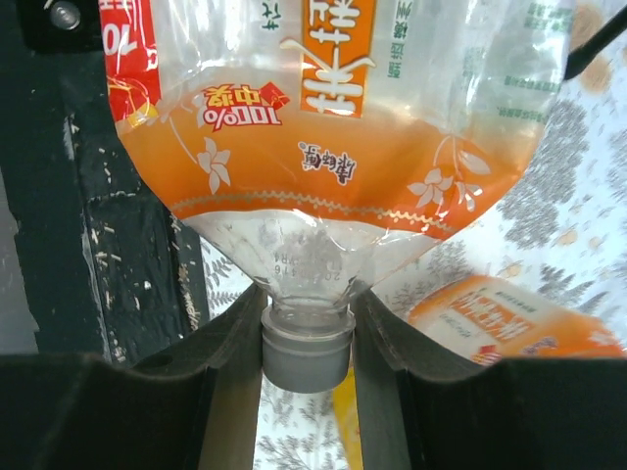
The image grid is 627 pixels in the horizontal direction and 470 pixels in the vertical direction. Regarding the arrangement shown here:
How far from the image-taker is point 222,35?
0.102 meters

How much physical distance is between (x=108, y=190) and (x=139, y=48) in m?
0.244

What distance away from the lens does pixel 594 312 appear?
0.353 metres

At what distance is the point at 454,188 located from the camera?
0.099 metres

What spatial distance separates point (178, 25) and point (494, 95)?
0.276ft

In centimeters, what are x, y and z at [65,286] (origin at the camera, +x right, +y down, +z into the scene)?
(-20.4, 3.9, 31.2)

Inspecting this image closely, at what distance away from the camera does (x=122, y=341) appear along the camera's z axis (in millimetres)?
324

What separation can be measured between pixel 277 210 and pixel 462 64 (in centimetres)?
6.1

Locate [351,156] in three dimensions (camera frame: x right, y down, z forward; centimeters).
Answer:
(1.0, -2.2, 10.3)

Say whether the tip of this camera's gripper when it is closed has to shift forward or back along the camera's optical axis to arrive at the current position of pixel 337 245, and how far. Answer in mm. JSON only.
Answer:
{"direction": "back", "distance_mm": 47}

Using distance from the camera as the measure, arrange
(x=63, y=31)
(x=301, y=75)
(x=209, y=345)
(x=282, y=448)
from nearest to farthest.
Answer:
(x=209, y=345), (x=301, y=75), (x=63, y=31), (x=282, y=448)

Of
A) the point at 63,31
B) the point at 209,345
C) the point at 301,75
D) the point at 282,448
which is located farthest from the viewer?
the point at 282,448

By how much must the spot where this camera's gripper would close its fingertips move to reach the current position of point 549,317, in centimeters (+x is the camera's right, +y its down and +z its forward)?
(13.6, 2.6, 6.9)

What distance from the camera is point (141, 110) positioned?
101mm

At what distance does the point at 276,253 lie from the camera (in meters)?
0.103

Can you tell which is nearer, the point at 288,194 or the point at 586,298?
the point at 288,194

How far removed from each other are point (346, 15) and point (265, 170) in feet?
0.151

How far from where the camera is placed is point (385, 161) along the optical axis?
0.103 metres

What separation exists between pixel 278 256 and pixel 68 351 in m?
0.304

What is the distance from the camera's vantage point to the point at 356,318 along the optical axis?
0.122 metres

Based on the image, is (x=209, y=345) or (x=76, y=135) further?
(x=76, y=135)

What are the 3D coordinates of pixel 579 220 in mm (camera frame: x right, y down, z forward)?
(238, -17, 342)

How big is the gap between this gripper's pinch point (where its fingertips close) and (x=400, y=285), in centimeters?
20.2

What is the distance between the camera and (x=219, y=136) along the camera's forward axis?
9.8 cm

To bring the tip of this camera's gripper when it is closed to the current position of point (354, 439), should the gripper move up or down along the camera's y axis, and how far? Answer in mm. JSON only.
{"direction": "down", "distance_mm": 117}

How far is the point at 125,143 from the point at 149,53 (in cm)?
2.4

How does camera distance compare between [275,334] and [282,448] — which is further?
[282,448]
